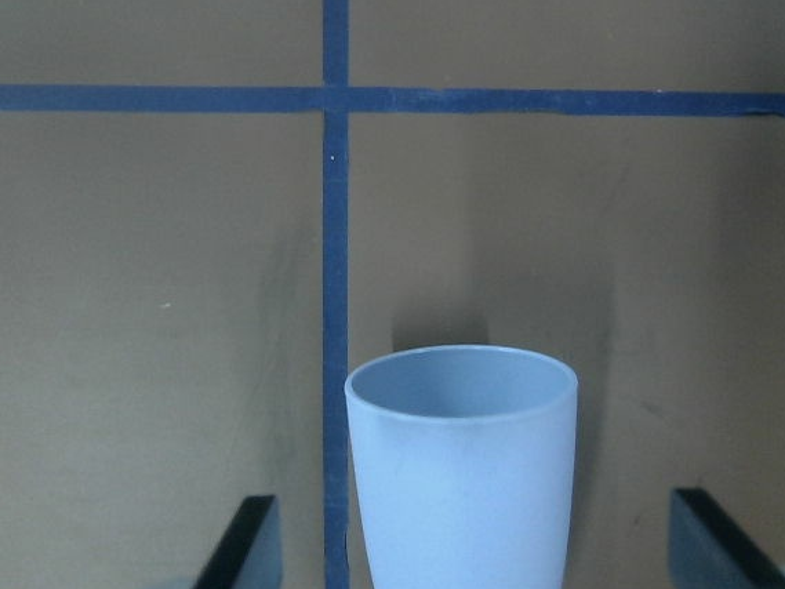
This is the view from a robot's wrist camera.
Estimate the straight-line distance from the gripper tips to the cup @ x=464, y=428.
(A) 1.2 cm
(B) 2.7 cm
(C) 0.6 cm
B

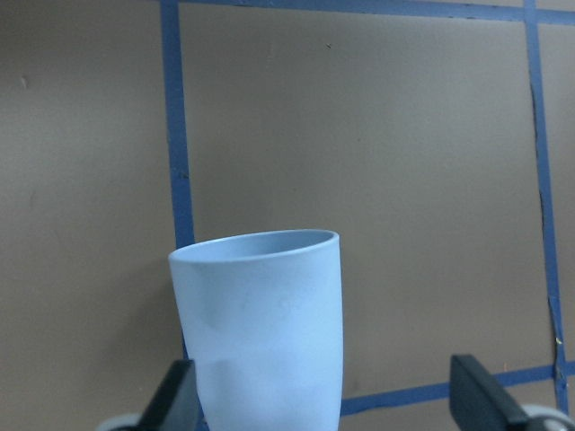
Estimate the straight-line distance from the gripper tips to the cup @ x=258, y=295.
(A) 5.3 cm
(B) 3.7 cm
B

